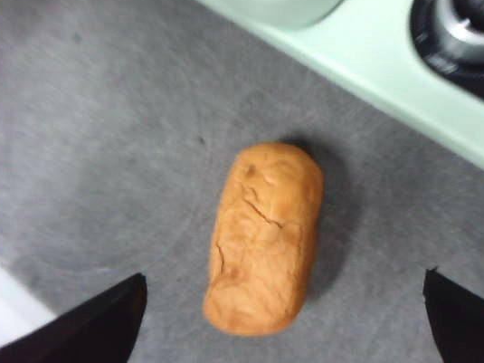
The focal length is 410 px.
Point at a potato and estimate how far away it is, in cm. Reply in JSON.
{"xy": [264, 236], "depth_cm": 17.7}
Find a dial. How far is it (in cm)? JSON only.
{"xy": [483, 8], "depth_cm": 13.7}
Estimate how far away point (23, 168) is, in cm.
26.5
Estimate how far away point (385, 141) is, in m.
0.21
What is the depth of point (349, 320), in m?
0.21
